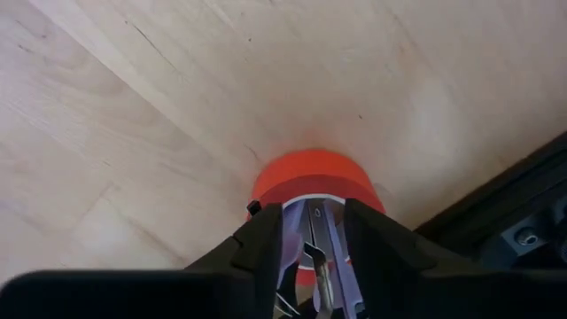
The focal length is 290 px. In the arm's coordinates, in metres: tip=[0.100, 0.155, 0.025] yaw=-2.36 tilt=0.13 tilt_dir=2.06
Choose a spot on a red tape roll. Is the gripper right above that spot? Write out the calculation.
Red tape roll: pixel (310, 178)
Going straight down, the gripper lands at: (311, 202)
Gap right in the picture ~ -0.001 m
Gap up in the picture ~ 0.009 m
Picture right, in the arm's axes = (cos(yaw), sin(yaw)) = (cos(-2.36), sin(-2.36)) = (-0.710, -0.704)
Picture up, in the arm's axes = (-sin(yaw), cos(yaw)) = (0.704, -0.710)
Move = gap right * picture right + gap up * picture up = -0.001 * (-0.710, -0.704) + 0.009 * (0.704, -0.710) = (0.007, -0.006) m
Goal = tip + move = (0.100, 0.155) + (0.007, -0.006) = (0.107, 0.149) m
Distance to move = sqrt(0.007**2 + (-0.006)**2) = 0.009 m
Lined up (within 0.02 m)? 0.009 < 0.02, so yes
